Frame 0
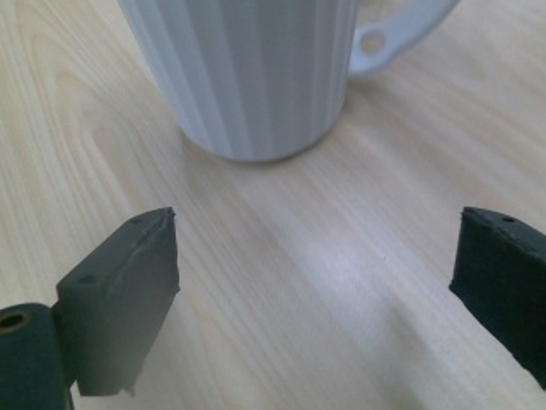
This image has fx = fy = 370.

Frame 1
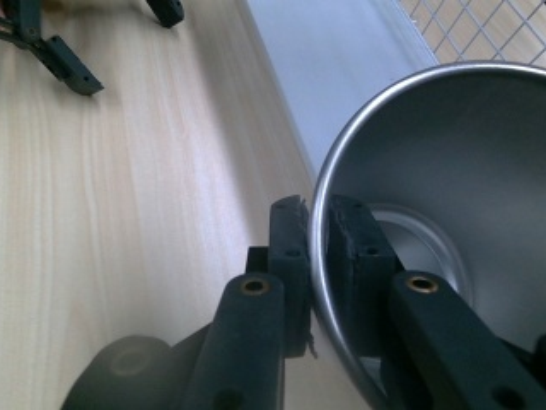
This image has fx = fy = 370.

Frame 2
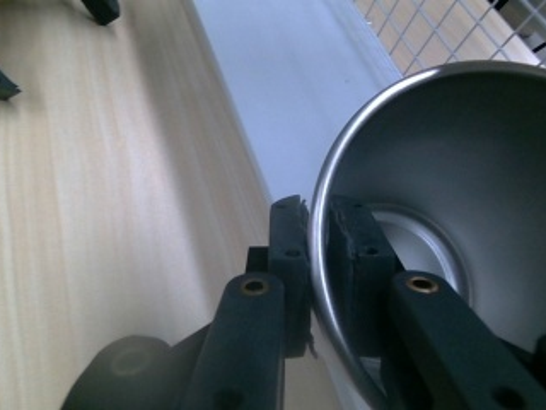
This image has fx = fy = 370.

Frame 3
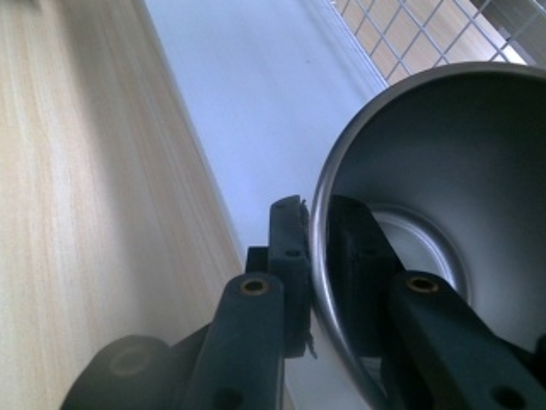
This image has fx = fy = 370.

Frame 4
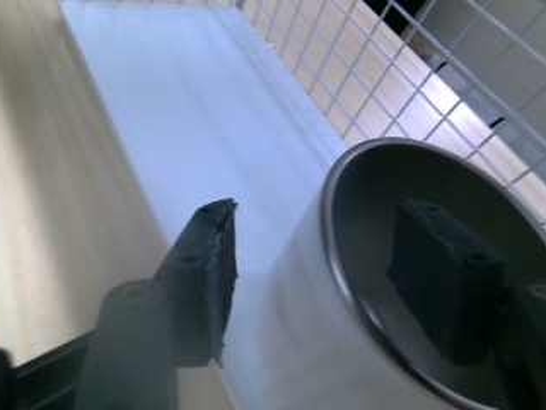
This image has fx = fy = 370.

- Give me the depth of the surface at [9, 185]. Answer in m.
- approx. 0.199 metres
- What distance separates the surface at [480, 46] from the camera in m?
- approx. 1.578 metres
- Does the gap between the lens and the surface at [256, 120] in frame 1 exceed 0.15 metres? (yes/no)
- yes
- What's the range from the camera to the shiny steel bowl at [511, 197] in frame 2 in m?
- approx. 0.143 metres
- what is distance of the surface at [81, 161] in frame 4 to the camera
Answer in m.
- approx. 0.221 metres
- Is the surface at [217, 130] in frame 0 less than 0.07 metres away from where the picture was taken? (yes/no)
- no
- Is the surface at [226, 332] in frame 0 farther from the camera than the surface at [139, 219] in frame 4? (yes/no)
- no
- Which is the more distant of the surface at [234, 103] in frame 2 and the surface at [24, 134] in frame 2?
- the surface at [234, 103] in frame 2
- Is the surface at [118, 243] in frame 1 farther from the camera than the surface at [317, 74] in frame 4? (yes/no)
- no
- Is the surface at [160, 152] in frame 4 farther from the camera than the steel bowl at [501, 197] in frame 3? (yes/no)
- yes
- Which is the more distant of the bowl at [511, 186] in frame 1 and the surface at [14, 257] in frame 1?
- the surface at [14, 257] in frame 1
